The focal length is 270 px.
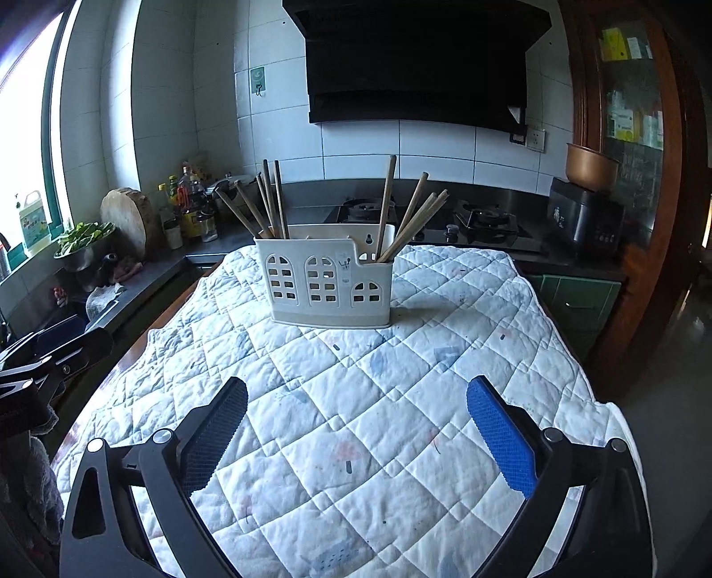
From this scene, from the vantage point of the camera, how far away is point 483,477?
0.206m

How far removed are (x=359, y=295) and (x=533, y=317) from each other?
30.8 centimetres

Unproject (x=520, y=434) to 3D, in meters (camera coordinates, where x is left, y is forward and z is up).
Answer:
(-0.050, 0.065, -0.040)

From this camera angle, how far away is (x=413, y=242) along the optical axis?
742 mm

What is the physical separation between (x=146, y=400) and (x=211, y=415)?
0.338 m

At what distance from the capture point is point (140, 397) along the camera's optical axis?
0.946 ft

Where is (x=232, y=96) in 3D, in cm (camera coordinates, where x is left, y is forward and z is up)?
(56.7, 90.6, 95.7)

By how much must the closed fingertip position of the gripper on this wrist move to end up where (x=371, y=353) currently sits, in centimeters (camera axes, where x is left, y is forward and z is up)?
(-2.2, 23.7, -3.2)

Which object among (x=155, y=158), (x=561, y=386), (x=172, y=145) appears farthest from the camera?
(x=172, y=145)

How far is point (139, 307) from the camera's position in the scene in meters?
0.595

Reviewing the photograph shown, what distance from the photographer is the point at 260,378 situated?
33.1cm

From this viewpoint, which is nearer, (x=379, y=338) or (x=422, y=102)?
(x=379, y=338)

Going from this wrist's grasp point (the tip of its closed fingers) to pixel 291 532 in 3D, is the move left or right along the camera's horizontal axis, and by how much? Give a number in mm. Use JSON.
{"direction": "left", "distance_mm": 56}

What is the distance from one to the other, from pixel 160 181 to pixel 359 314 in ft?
3.535

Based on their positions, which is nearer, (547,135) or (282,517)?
(282,517)

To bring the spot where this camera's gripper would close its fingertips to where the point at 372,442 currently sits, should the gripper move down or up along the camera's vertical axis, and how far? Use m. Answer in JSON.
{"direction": "down", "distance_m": 0.107}

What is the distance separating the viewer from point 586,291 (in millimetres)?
660

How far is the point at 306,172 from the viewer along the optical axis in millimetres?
1105

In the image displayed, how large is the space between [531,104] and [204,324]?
1.411 m

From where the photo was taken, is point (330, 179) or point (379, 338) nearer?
point (379, 338)

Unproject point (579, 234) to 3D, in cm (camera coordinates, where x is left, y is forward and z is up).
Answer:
(-74.5, 66.0, 22.8)

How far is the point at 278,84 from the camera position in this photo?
87.4cm

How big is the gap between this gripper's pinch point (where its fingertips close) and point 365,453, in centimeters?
16.2

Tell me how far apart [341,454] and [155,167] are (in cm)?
121.8

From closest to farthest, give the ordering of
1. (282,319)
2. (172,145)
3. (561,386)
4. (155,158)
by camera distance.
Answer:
(561,386)
(282,319)
(155,158)
(172,145)

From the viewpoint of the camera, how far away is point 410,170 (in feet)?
3.444

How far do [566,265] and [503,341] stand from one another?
1.727ft
